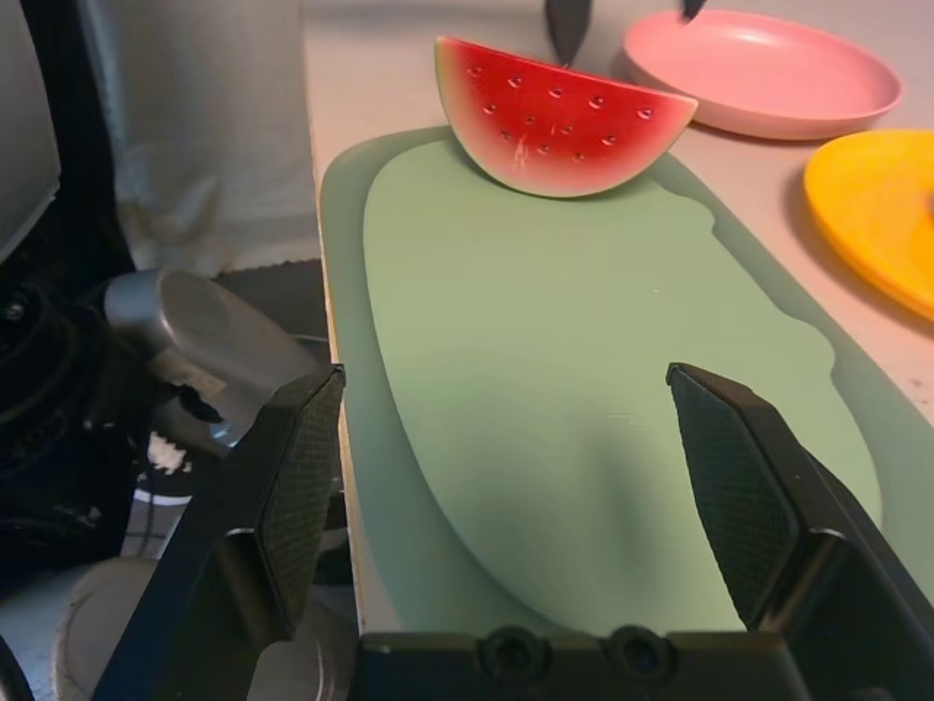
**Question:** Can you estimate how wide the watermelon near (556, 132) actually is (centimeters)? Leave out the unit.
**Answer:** 6.2

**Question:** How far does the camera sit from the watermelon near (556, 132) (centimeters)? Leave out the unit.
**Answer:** 29.7

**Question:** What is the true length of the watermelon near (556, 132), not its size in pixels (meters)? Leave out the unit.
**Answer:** 0.116

